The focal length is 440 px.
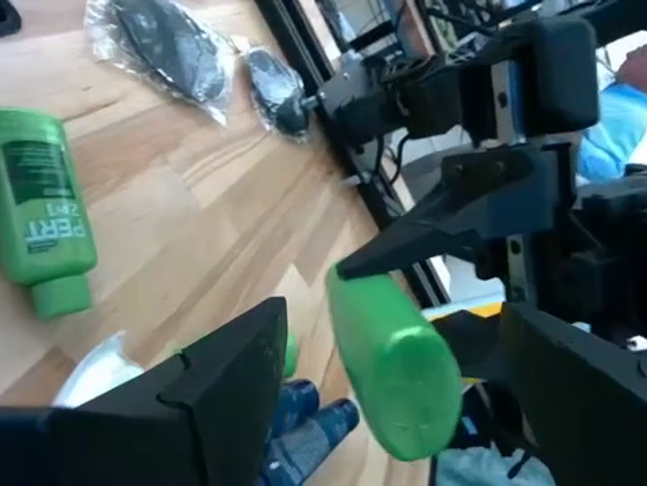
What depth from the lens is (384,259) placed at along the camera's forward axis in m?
0.159

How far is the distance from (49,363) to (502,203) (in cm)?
21.8

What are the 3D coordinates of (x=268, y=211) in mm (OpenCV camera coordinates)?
(-49, -29, 405)

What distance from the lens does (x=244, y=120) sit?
0.413 meters

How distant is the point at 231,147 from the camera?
0.384 metres

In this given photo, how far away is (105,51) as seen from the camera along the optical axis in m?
0.300

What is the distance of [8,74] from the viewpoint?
9.53 inches

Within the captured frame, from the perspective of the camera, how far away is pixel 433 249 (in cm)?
16.0

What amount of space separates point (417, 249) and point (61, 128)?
0.631 ft

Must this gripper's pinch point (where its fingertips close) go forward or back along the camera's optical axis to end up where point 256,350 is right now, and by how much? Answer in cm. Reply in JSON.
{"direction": "back", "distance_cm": 2.6}

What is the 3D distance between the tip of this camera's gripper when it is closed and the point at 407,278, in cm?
55.6

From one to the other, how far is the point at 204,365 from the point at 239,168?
331 mm

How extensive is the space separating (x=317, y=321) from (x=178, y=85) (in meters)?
0.235

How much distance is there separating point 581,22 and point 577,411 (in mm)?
142

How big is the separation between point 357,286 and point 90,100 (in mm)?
227

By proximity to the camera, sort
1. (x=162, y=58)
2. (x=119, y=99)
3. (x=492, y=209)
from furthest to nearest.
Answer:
1. (x=162, y=58)
2. (x=119, y=99)
3. (x=492, y=209)

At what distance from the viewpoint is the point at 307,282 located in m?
0.425

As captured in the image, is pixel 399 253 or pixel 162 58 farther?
pixel 162 58

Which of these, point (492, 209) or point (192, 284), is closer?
point (492, 209)

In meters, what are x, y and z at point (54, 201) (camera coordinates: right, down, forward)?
(-0.127, -0.019, 0.214)

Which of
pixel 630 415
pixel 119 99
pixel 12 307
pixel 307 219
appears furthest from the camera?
pixel 307 219

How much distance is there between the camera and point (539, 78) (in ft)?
0.500

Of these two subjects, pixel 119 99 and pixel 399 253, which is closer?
pixel 399 253

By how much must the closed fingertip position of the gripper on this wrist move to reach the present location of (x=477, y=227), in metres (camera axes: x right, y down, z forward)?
(0.040, -0.026, 0.050)

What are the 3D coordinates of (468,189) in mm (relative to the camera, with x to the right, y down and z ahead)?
(60, -22, 176)

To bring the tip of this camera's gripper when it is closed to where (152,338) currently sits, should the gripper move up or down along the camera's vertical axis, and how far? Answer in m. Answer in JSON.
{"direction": "down", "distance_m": 0.037}

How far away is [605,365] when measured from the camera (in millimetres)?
66
